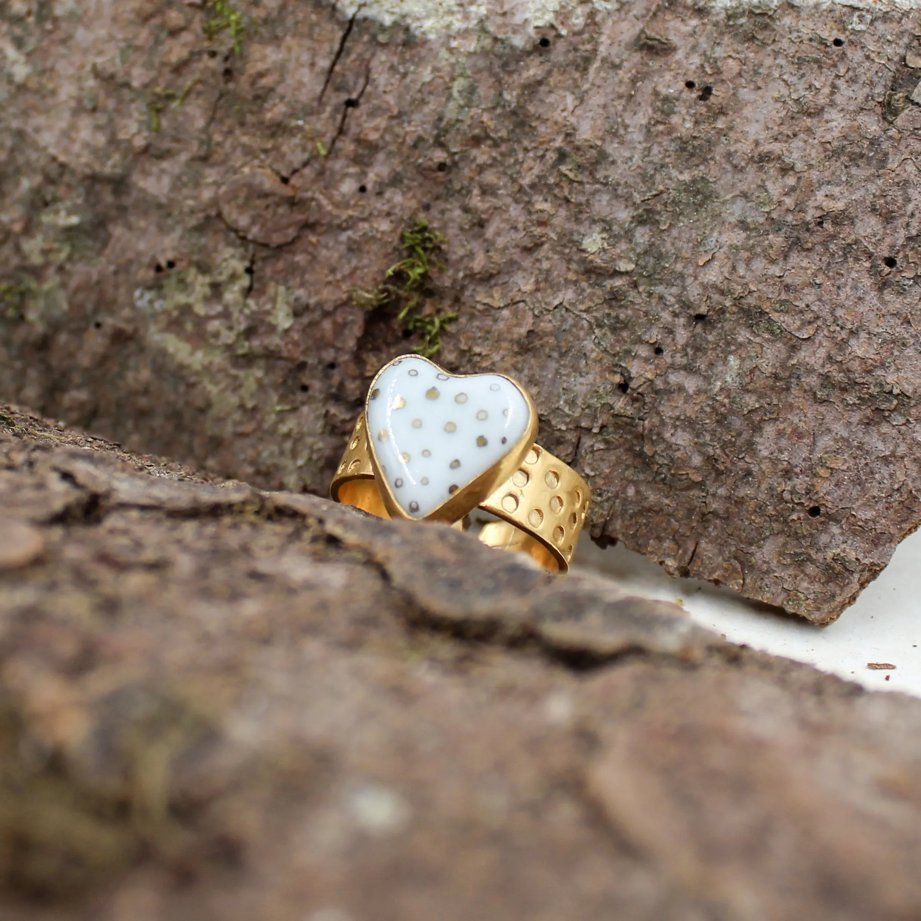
lens-to-white porcelain heart at <439, 429> distance:
11cm
camera-to-gold ring at <462, 459> distance:
11cm
line length the spot at <368, 109> to the white porcelain heart at <439, 429>:
3cm
depth reading for the spot at <619, 44>:
12cm
the spot at <184, 26> camera range:
13cm
Euclidean distance the spot at <136, 246> to the gold ring at <462, 459>:
4cm
distance between the spot at <184, 26> and the spot at <619, 44>:
4cm
